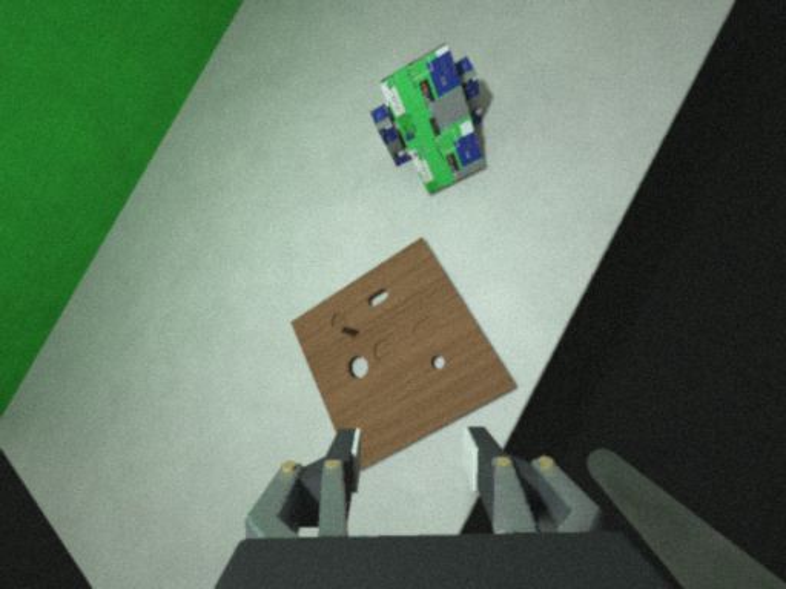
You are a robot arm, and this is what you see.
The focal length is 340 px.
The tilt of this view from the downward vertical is 22 deg.
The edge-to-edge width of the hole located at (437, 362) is 1.5 cm.
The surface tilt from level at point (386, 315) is 0 deg.
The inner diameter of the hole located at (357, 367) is 2.6 cm.
